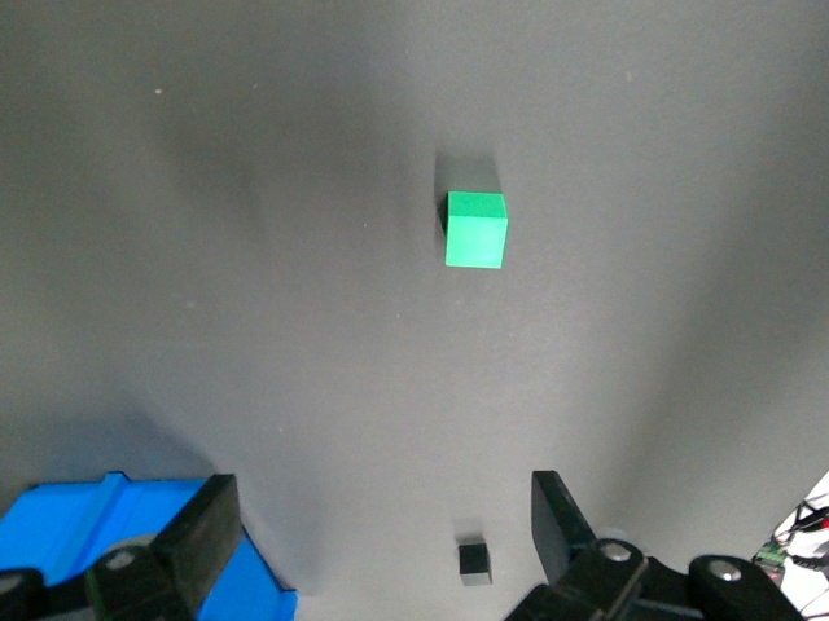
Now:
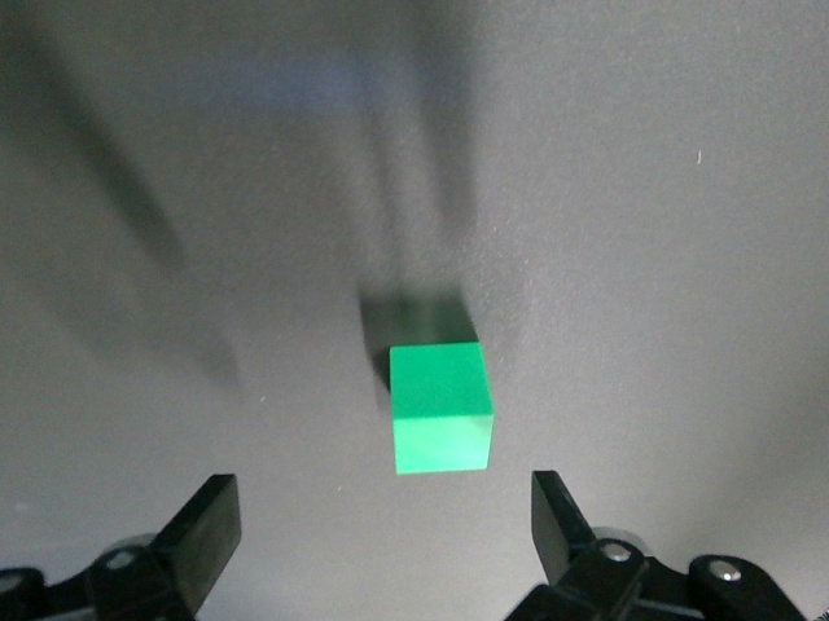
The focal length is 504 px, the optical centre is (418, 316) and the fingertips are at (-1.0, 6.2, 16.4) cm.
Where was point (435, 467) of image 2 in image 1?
[469, 264]
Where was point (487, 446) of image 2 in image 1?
[503, 247]
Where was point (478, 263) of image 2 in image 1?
[507, 136]
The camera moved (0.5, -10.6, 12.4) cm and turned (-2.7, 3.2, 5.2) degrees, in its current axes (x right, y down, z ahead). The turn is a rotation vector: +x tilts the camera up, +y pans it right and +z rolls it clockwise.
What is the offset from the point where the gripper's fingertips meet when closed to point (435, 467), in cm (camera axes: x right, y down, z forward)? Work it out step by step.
Same point in image 1: (469, 264)
Lens distortion: small
Without the rotation = (469, 264) rotated by (2.7, -3.2, -5.2) degrees = (435, 237)
Parallax in y = 237 − 467 = -230 px
Pixels from centre = 237 − 316 = -79 px
Depth = (focal length × move down − pixels from centre × move ahead) / parallax = (504 × (-10.6) − (-79) × 12.4) / (-230) = (-5342.4 − (-979.6)) / (-230) = -4362.8 / (-230) = 19.0 cm
Right of the camera = (x − centre x) × depth / focal length = (435 − 418) × 19.0 / 504 = 0.6 cm
Down from the camera = (y − centre y) × depth / focal length = (467 − 316) × 19.0 / 504 = 5.7 cm
From the fingertips = (right, down, depth) − fingertips = (0.6, 5.7, 19.0) − (-1.0, 6.2, 16.4) = (1.6, -0.5, 2.6) cm
Would the fingertips close on that exact spot? no
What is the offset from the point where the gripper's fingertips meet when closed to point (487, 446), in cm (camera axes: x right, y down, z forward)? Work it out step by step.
Same point in image 1: (503, 247)
Lens distortion: small
Without the rotation = (503, 247) rotated by (2.7, -3.2, -5.2) degrees = (467, 217)
Parallax in y = 217 − 446 = -229 px
Pixels from centre = 217 − 316 = -99 px
Depth = (focal length × move down − pixels from centre × move ahead) / parallax = (504 × (-10.6) − (-99) × 12.4) / (-229) = (-5342.4 − (-1227.6)) / (-229) = -4114.8 / (-229) = 18.0 cm
Right of the camera = (x − centre x) × depth / focal length = (487 − 418) × 18.0 / 504 = 2.5 cm
Down from the camera = (y − centre y) × depth / focal length = (446 − 316) × 18.0 / 504 = 4.6 cm
From the fingertips = (right, down, depth) − fingertips = (2.5, 4.6, 18.0) − (-1.0, 6.2, 16.4) = (3.5, -1.6, 1.6) cm
Would the fingertips close on that exact spot? no
